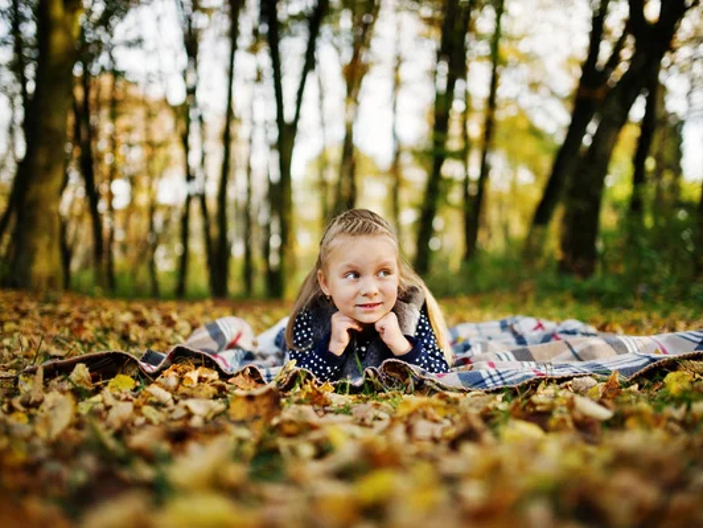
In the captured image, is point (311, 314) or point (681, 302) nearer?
point (311, 314)

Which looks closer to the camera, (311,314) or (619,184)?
(311,314)

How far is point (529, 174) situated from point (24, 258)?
1788 centimetres

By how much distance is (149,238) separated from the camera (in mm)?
15098

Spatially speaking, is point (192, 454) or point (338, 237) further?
point (338, 237)

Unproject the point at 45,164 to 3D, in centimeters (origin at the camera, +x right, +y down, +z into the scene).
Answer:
(-359, -117, 660)

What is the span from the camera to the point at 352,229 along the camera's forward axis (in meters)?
2.76

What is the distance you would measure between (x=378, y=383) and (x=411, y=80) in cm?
1471

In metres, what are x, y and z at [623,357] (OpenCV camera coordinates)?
(1.34, 0.46, 2.71)

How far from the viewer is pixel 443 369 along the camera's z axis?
286 centimetres

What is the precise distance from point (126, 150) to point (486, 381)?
532 inches

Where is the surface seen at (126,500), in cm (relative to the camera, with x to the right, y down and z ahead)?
(-37, 39, 92)

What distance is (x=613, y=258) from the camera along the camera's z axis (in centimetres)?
764

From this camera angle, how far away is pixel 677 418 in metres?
1.58

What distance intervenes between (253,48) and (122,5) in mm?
6027

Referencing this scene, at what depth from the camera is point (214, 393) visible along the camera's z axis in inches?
88.1

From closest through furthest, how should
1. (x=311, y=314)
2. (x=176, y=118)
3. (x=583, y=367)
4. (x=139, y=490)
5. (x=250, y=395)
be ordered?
(x=139, y=490) → (x=250, y=395) → (x=583, y=367) → (x=311, y=314) → (x=176, y=118)

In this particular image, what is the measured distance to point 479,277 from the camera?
1085 cm

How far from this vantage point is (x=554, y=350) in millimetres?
3140

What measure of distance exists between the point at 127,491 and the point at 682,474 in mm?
1091

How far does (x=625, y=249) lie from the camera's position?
286 inches

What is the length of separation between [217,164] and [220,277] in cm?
1022

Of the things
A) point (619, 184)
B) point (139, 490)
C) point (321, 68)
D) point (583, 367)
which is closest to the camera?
point (139, 490)
